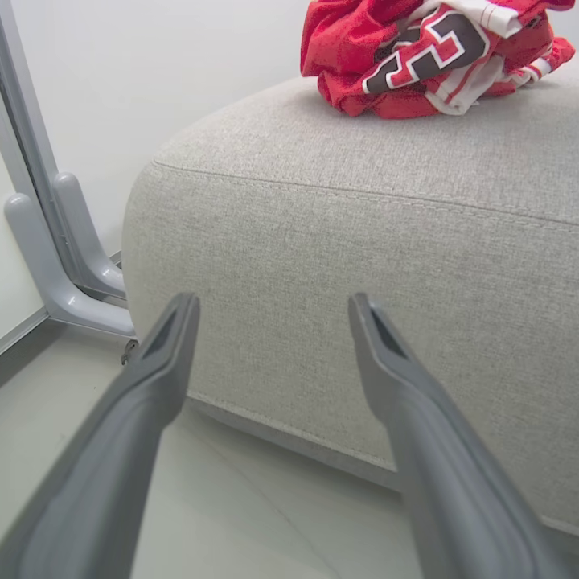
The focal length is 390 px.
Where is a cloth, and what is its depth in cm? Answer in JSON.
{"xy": [404, 57], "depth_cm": 25.5}
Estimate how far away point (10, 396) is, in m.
0.524
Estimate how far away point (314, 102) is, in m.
0.332
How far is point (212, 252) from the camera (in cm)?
28.2
